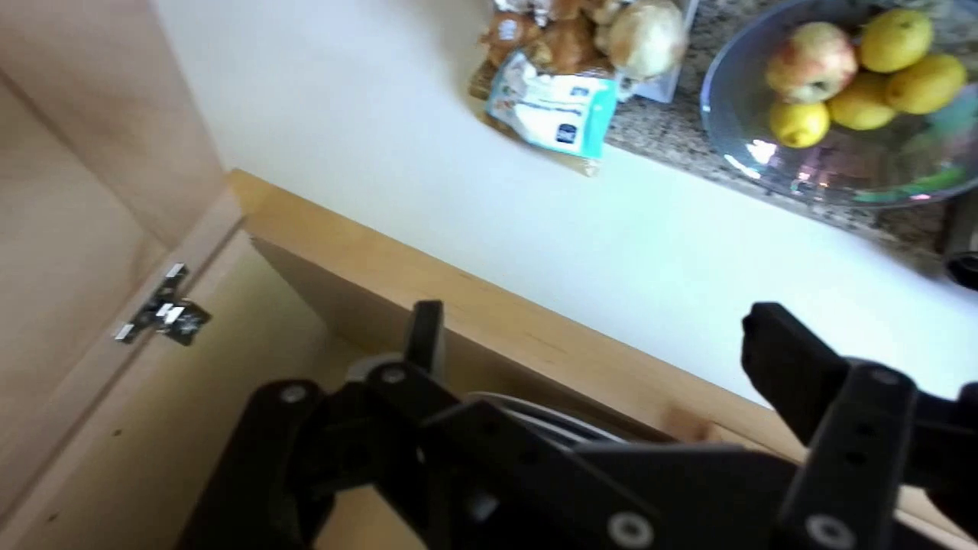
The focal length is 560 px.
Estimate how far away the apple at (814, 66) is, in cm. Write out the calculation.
Actual size ≈ 8.2 cm
Edges: (785, 40), (840, 89)
Size in pixels = √((840 - 785)² + (89 - 40)²) = 74 px
Depth = focal length · actual size / size in pixels = 560 · 8.2 / 74 = 62.1 cm
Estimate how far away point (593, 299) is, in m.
0.728
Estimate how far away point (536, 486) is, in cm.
7.8
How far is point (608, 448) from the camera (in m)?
0.097
